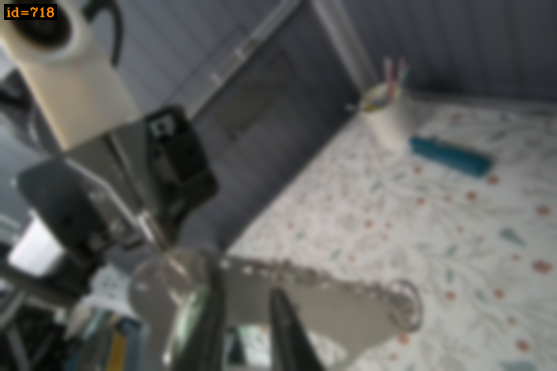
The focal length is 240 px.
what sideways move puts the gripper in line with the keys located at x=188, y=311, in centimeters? left 1.8
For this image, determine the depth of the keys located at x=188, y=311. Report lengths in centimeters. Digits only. 7.7
